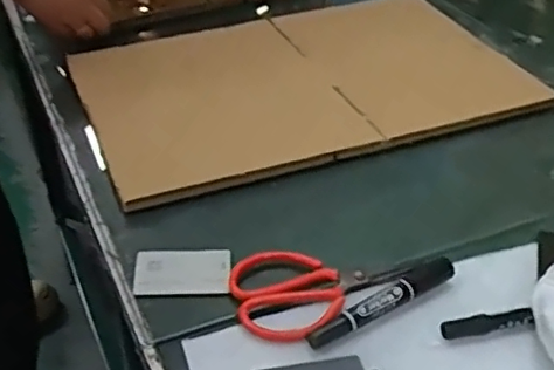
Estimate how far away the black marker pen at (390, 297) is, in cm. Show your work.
Opposite edges: (307, 340), (451, 262)
Actual span across the view: about 13.5 cm
Span in the image = sqrt((451 - 307)^2 + (340 - 262)^2) = 164 px
Focal length: about 660 px
Depth = focal length * actual span / span in the image = 660 * 13.5 / 164 = 54.3 cm
